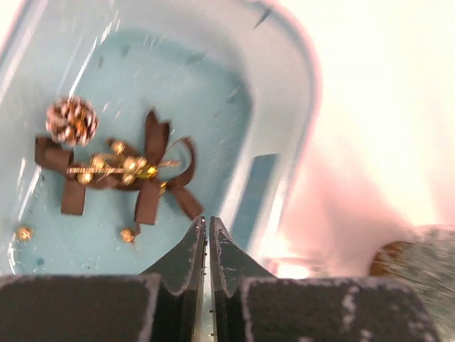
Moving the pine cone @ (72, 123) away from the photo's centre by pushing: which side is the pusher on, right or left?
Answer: Right
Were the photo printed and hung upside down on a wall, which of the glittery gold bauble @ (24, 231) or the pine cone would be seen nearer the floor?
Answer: The pine cone
